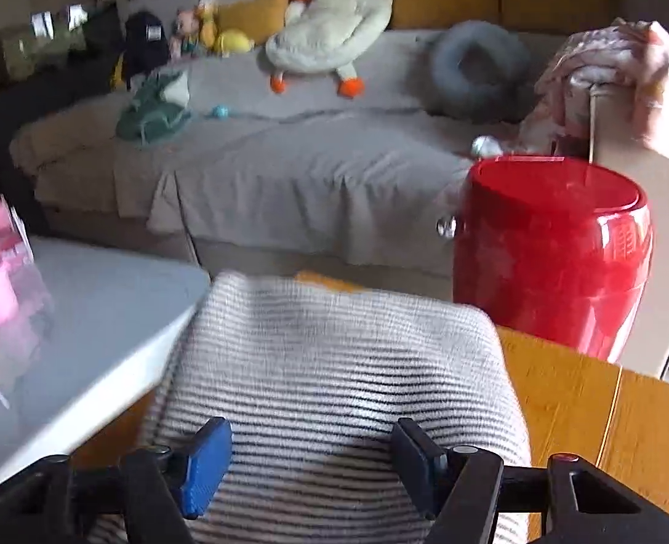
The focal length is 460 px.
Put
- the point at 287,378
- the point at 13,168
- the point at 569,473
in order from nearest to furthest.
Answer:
the point at 569,473, the point at 287,378, the point at 13,168

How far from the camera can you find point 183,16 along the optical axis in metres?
1.932

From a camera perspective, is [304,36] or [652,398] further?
[304,36]

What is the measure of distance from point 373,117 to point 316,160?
14.19 inches

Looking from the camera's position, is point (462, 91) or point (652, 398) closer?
point (652, 398)

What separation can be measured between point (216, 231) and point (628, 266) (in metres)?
1.028

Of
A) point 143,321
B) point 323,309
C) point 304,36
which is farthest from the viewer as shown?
point 304,36

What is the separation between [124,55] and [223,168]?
61.42 inches

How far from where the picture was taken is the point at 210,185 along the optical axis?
1.169m

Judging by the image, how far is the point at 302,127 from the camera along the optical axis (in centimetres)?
127.8

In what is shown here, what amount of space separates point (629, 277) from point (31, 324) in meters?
0.822

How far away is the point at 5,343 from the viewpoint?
0.561 m

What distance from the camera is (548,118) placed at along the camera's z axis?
0.748 metres

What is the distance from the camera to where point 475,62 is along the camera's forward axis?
1162mm

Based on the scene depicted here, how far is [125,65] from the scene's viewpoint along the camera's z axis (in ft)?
6.953

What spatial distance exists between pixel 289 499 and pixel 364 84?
1477 mm

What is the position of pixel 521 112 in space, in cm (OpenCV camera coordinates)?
(51.5, -44.9, 114.1)

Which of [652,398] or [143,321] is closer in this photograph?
[652,398]

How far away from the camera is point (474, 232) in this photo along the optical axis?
49.9cm

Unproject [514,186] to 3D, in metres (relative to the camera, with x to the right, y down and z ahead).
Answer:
(0.197, -0.096, 0.470)

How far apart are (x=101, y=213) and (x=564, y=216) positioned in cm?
157.8

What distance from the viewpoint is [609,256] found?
42.3 cm

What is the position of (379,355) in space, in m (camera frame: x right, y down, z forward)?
(0.017, 0.031, 0.172)
